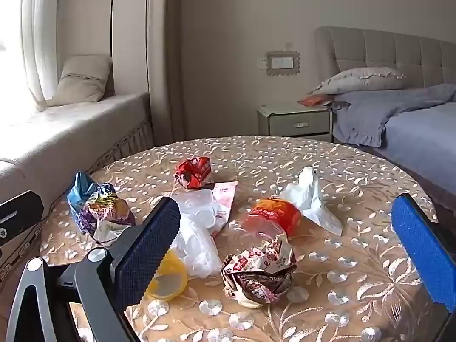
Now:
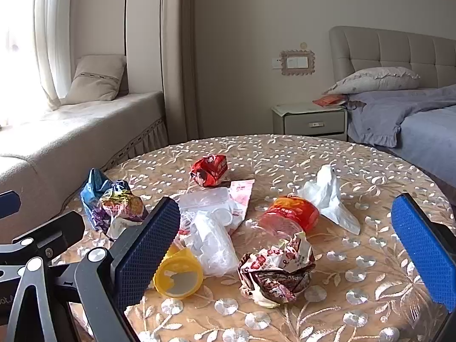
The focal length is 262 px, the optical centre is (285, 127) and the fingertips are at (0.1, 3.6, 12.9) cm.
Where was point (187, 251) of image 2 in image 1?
[172, 253]
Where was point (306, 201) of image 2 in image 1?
[288, 203]
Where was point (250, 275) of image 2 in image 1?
[233, 276]
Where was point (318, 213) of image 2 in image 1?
[300, 214]
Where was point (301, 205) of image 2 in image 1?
[283, 207]
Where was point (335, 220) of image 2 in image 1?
[317, 222]
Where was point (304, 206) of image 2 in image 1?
[286, 208]
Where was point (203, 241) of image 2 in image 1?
[186, 243]
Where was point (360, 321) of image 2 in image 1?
[342, 321]
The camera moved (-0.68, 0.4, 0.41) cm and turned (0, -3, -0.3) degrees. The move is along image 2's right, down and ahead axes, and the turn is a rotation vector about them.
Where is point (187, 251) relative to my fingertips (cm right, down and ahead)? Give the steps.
In image 1: (172, 253)
Lens distortion: too large to triangulate
Depth ≈ 23.5 cm
Right of the camera ≈ -10.0 cm
Down from the camera ≈ 12.7 cm
Offset = (right, down, depth) − fingertips = (-10.0, 12.7, 23.5) − (0.1, 3.6, 12.9) = (-10.1, 9.1, 10.6) cm
Is that point where the fingertips would close? no
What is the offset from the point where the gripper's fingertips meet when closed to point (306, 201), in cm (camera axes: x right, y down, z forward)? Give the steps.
In image 1: (288, 203)
Lens distortion: small
Without the rotation = (288, 203) rotated by (0, 3, 0.3) degrees = (301, 203)
Disparity in x = 301 − 306 = -5 px, too small to triangulate
Depth ≈ 36.2 cm
Right of the camera ≈ 3.0 cm
Down from the camera ≈ 10.5 cm
Offset = (right, down, depth) − fingertips = (3.0, 10.5, 36.2) − (0.1, 3.6, 12.9) = (2.9, 6.9, 23.3) cm
Is that point where the fingertips would close? no
